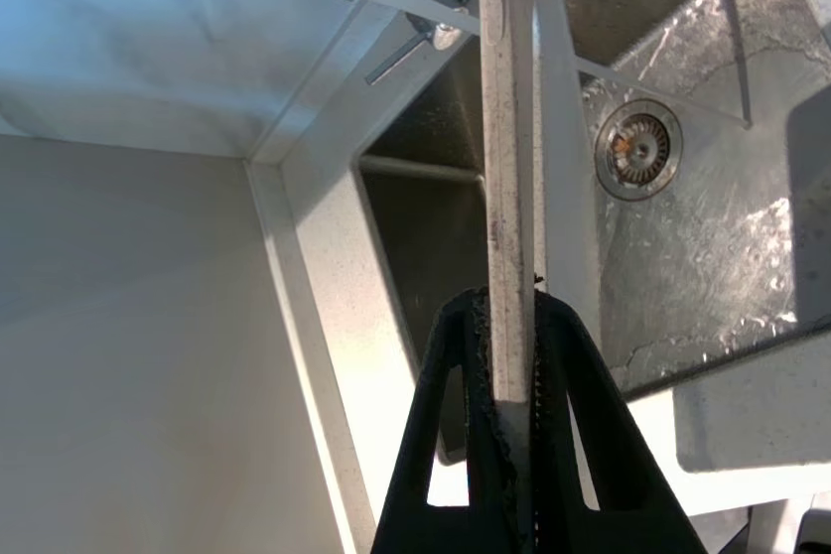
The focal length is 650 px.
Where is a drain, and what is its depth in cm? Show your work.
Pixel: (639, 136)
Edges: (637, 100), (637, 200)
Span in pixels = 200 - 100 = 100 px
Physical span ≈ 11.4 cm
Distance from the camera = focal length × physical span / span in pixels = 650 × 11.4 / 100 = 74.1 cm
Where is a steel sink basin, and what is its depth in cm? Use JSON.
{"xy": [771, 248], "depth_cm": 64.3}
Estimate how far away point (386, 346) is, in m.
0.784
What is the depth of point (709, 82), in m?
0.679
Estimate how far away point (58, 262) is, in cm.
71.1
